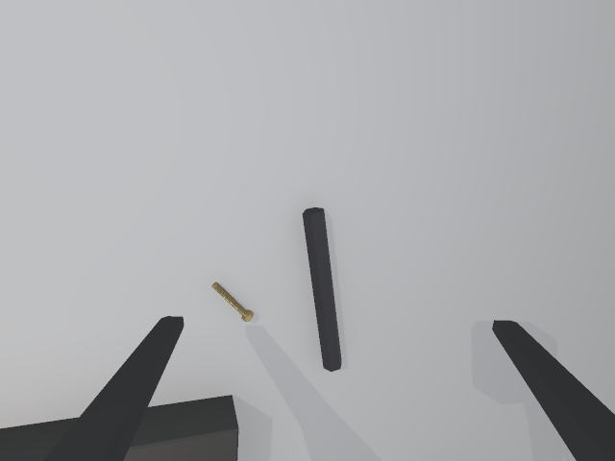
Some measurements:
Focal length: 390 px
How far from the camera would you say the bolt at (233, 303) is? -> 0.166 m.
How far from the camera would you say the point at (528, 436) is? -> 0.267 m.
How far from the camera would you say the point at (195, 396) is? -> 0.177 m.
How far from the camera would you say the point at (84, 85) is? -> 0.130 m.
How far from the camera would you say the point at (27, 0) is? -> 0.119 m.
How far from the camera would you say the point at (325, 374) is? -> 0.197 m.
